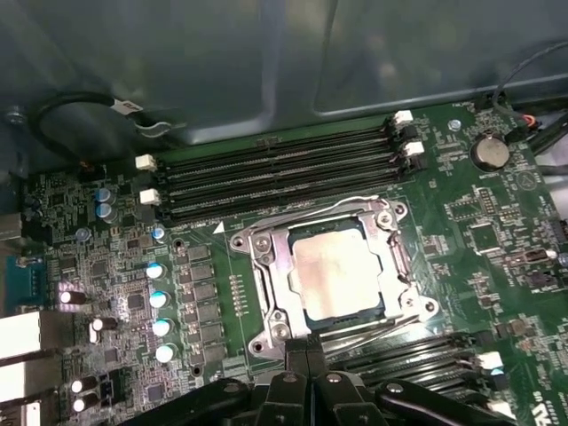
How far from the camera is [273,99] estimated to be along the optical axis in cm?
18.8

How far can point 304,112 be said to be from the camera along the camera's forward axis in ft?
0.669

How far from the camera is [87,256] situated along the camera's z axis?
0.188m

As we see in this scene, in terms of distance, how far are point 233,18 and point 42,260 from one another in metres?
0.157

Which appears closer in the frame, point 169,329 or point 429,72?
point 169,329

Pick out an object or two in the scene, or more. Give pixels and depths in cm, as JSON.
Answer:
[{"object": "cpu cover", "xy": [267, 267], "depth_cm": 18.7}, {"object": "green circuit board", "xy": [497, 257], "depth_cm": 19.9}]

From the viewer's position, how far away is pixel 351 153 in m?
0.208

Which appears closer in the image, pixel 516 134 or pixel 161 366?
pixel 161 366

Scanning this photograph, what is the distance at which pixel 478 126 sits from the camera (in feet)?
0.731

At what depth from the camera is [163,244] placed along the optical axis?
192mm

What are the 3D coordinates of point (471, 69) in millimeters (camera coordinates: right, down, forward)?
(108, -84, 199)

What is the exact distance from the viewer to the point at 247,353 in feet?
0.587

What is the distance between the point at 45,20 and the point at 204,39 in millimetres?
54

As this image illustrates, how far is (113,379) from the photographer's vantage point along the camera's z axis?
16.5cm

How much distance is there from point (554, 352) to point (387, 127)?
6.01 inches

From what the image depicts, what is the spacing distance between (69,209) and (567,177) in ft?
1.030

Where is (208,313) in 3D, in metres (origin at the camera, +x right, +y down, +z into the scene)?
(-0.037, 0.049, 0.177)
